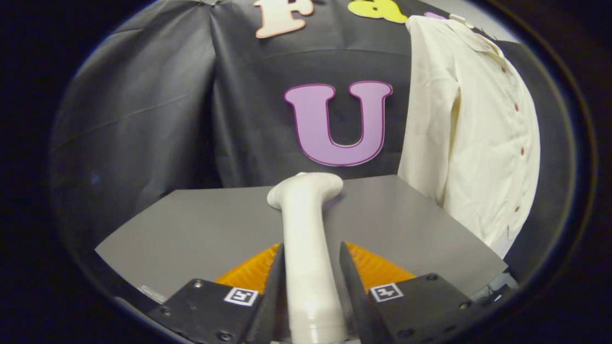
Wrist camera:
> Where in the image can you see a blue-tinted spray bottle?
I can't spot any blue-tinted spray bottle.
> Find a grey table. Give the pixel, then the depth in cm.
column 202, row 225, 21.2cm
